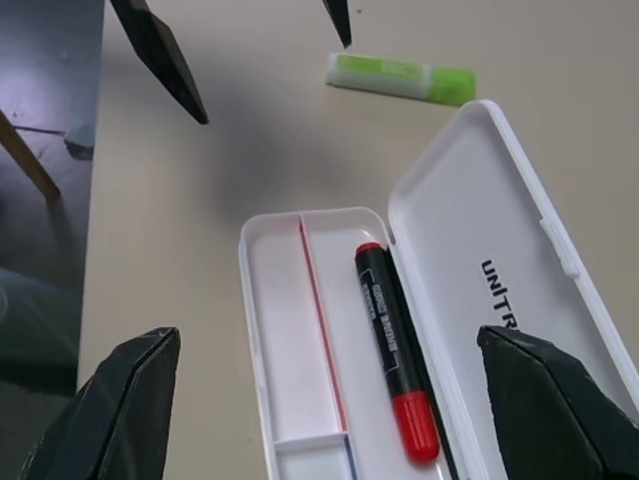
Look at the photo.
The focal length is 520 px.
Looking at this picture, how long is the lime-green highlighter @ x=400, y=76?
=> 107 mm
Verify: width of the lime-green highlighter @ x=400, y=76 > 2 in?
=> nope
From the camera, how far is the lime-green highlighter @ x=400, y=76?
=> 374 mm
